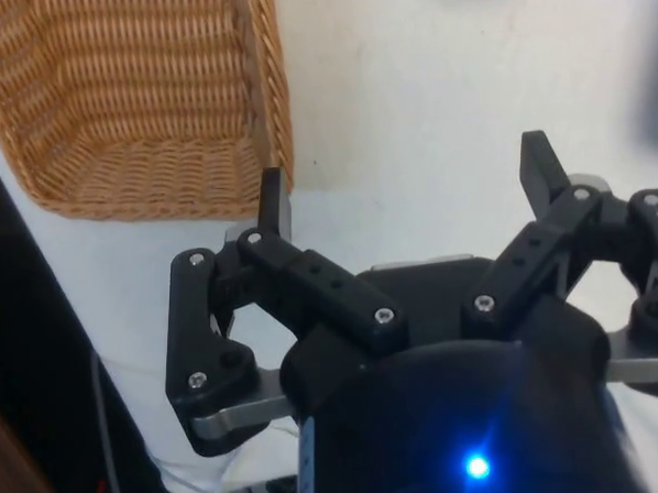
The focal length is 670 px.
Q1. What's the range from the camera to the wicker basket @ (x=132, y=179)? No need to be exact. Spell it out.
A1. fifty centimetres

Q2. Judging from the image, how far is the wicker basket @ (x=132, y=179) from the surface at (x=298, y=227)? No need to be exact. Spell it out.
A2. fourteen centimetres

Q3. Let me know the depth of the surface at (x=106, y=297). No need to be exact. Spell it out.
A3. sixty-four centimetres

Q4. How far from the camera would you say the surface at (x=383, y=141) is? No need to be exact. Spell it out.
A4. fifty-one centimetres

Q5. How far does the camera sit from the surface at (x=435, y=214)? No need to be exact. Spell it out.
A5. fifty-five centimetres

